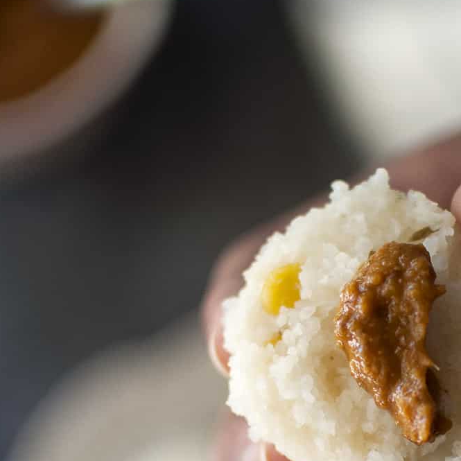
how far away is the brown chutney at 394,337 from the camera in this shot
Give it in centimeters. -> 26.8 cm
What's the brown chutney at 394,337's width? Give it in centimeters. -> 1.3 cm
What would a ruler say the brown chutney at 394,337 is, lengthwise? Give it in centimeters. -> 2.9 cm
